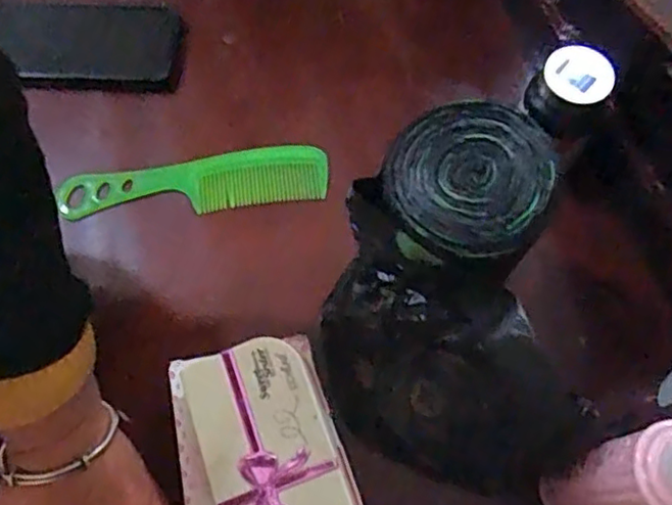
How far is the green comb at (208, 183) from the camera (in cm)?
52.3
